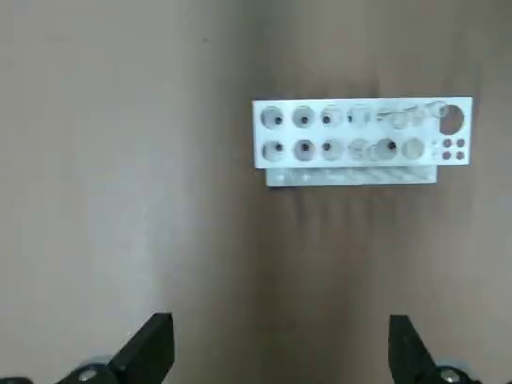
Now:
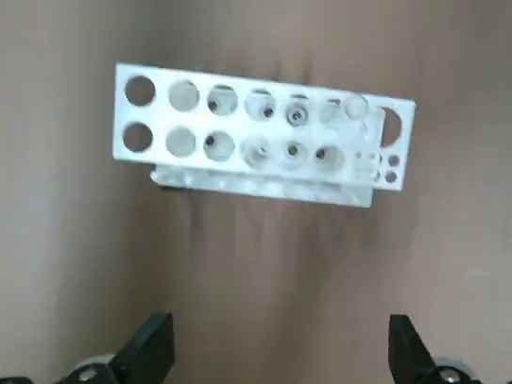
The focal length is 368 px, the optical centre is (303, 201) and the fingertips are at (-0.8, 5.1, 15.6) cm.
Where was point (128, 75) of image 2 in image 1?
[262, 108]
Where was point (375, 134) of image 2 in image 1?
[444, 125]
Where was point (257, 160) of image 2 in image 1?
[361, 157]
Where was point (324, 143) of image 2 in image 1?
[408, 137]
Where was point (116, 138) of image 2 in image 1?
[257, 153]
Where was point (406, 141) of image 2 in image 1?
[469, 127]
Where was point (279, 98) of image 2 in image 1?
[374, 109]
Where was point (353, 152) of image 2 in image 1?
[430, 141]
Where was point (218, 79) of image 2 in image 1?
[328, 101]
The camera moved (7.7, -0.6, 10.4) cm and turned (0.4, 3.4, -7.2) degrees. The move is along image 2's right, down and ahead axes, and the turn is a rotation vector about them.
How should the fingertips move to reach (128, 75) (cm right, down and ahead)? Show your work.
Same point in image 1: (262, 108)
Lens distortion: small
Without the rotation = (262, 108) rotated by (-0.4, -3.4, 7.2) degrees = (252, 104)
Shift in x = 252 − 128 = 124 px
Pixels from centre = 252 − 303 = -51 px
Depth = (focal length × move right − pixels from centre × move ahead) / shift = (368 × 7.7 − (-51) × 10.4) / 124 = (2833.6 − (-530.4)) / 124 = 3364 / 124 = 27.1 cm
Right of the camera ≈ -13.0 cm
Down from the camera ≈ -9.4 cm
Offset = (right, down, depth) − fingertips = (-13.0, -9.4, 27.1) − (-0.8, 5.1, 15.6) = (-12.2, -14.5, 11.5) cm
Would the fingertips close on that exact spot? no
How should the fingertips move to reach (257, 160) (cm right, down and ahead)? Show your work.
Same point in image 1: (361, 157)
Lens distortion: small
Without the rotation = (361, 157) rotated by (-0.4, -3.4, 7.2) degrees = (344, 166)
Shift in x = 344 − 257 = 87 px
Pixels from centre = 344 − 303 = 41 px
Depth = (focal length × move right − pixels from centre × move ahead) / shift = (368 × 7.7 − 41 × 10.4) / 87 = (2833.6 − 426.4) / 87 = 2407.2 / 87 = 27.7 cm
Right of the camera = (x − centre x) × depth / focal length = (257 − 303) × 27.7 / 368 = -3.5 cm
Down from the camera = (y − centre y) × depth / focal length = (160 − 201) × 27.7 / 368 = -3.1 cm
Offset = (right, down, depth) − fingertips = (-3.5, -3.1, 27.7) − (-0.8, 5.1, 15.6) = (-2.7, -8.2, 12.1) cm
Would the fingertips close on that exact spot? no
